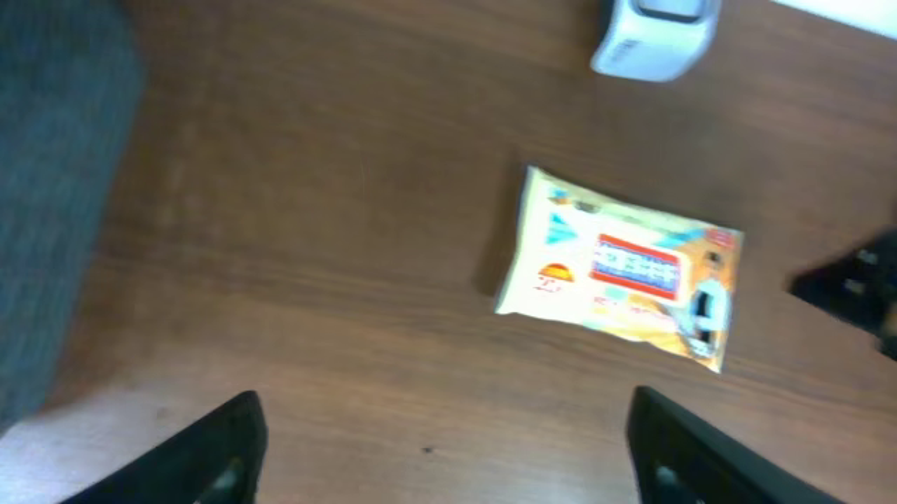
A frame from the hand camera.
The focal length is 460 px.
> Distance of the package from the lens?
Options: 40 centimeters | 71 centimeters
40 centimeters
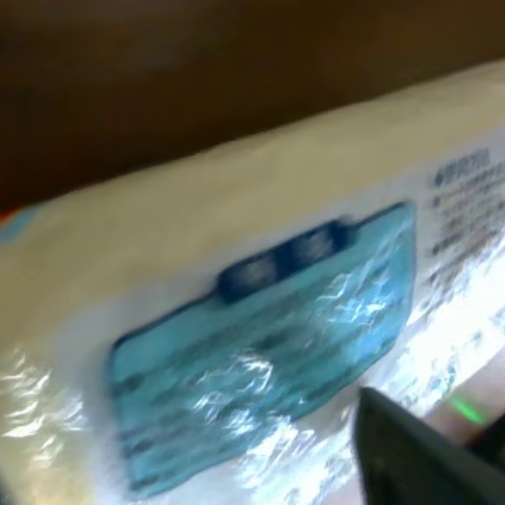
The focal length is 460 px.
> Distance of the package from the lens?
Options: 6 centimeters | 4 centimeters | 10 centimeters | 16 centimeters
6 centimeters
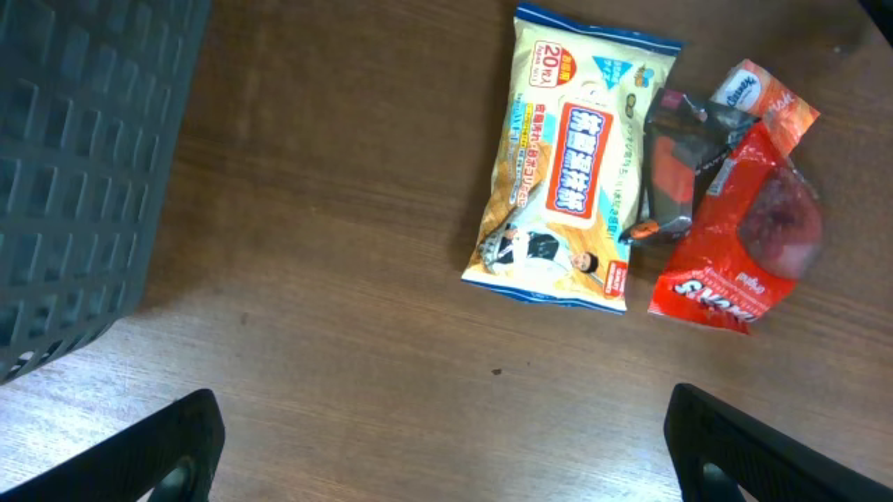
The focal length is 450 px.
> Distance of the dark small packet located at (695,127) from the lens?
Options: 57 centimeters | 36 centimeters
36 centimeters
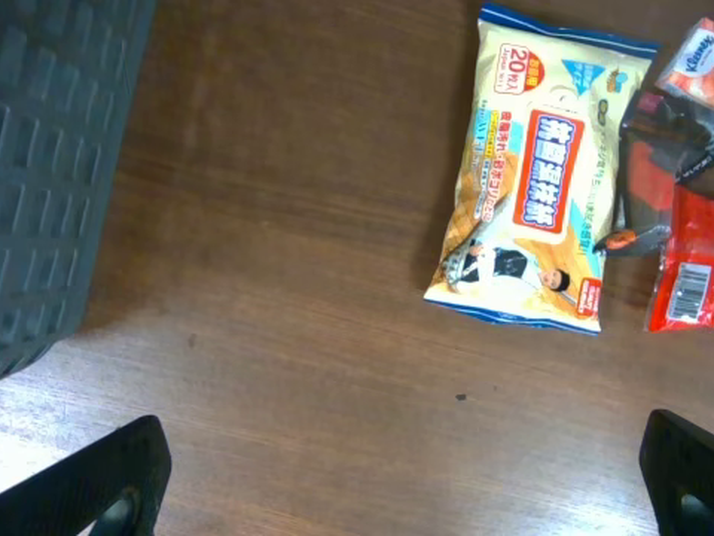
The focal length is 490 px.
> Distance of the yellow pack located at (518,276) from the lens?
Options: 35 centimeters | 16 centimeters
35 centimeters
